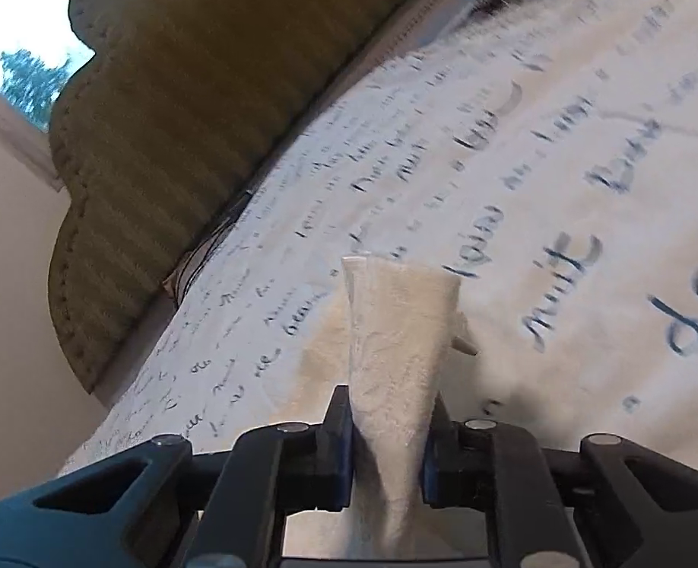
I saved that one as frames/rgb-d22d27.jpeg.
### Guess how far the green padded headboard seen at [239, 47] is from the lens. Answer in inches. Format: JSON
{"estimate_in": 57.3}

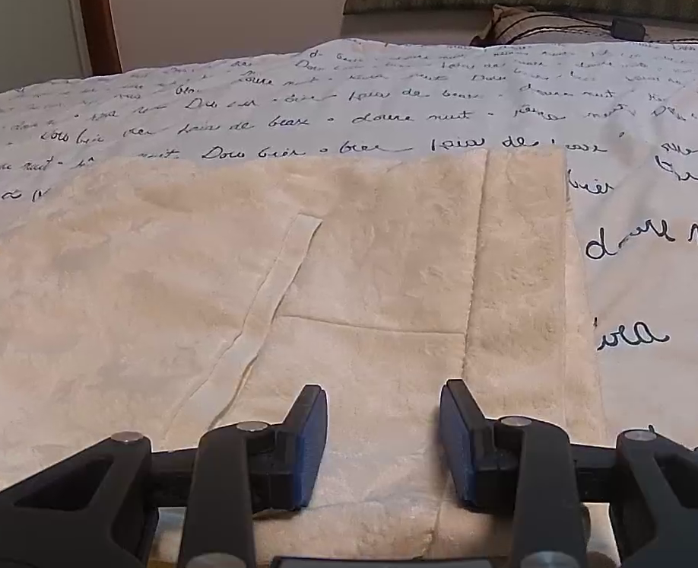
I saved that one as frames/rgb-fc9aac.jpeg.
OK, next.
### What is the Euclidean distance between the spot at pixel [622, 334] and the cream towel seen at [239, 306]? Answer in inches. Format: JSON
{"estimate_in": 5.5}

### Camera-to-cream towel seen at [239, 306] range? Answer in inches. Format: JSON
{"estimate_in": 7.1}

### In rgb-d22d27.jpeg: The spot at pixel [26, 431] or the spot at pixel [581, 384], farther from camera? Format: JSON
{"estimate": "spot at pixel [26, 431]"}

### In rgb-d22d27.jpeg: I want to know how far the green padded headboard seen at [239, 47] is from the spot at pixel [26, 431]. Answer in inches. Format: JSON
{"estimate_in": 49.9}

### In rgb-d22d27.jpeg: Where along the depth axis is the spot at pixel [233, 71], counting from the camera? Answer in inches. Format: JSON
{"estimate_in": 57.6}

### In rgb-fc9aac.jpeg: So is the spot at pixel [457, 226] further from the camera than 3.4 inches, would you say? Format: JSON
{"estimate": true}

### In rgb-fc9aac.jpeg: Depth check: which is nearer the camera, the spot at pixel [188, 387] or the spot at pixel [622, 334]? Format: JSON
{"estimate": "spot at pixel [188, 387]"}

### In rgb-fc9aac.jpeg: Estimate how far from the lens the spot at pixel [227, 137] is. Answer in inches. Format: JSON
{"estimate_in": 17.4}

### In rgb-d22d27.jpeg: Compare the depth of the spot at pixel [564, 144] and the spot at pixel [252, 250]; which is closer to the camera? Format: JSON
{"estimate": "spot at pixel [564, 144]"}

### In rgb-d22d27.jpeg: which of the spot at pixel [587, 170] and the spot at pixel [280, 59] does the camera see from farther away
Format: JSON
{"estimate": "spot at pixel [280, 59]"}

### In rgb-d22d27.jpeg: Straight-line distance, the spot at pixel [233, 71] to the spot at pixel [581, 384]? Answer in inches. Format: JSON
{"estimate_in": 58.7}

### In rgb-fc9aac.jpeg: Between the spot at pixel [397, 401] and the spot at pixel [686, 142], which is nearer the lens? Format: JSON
{"estimate": "spot at pixel [397, 401]"}

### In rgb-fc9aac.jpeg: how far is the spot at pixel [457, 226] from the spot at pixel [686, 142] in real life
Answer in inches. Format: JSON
{"estimate_in": 10.4}

